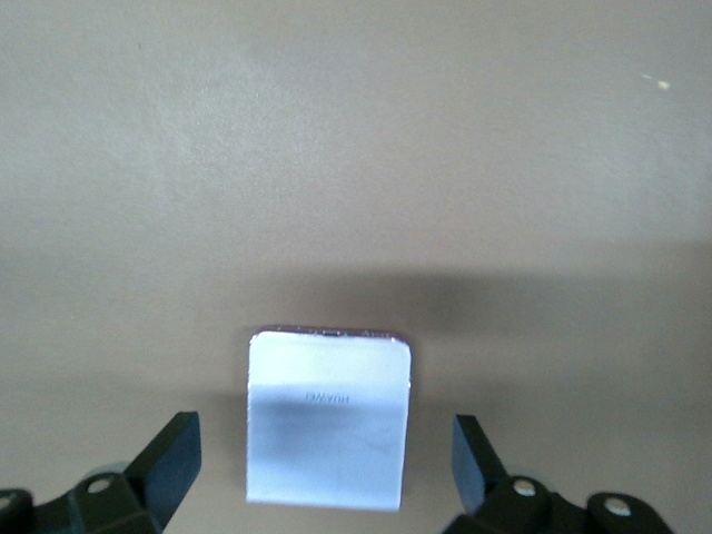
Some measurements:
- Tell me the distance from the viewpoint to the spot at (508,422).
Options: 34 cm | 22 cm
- 22 cm
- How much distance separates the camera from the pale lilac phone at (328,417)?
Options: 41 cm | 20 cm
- 20 cm
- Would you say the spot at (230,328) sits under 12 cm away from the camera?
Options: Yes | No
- No
